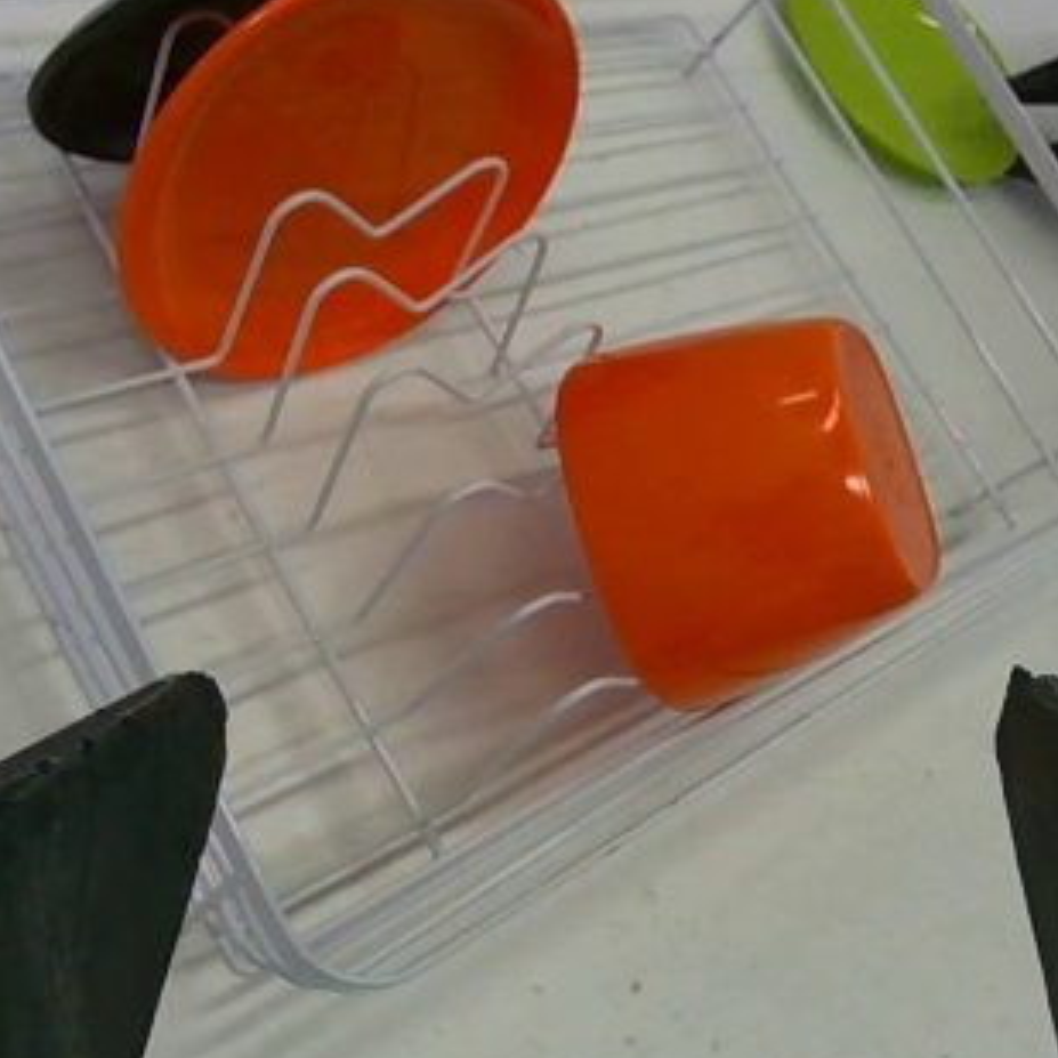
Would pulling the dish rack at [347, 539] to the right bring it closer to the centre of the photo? yes
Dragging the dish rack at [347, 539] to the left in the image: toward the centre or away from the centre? away from the centre
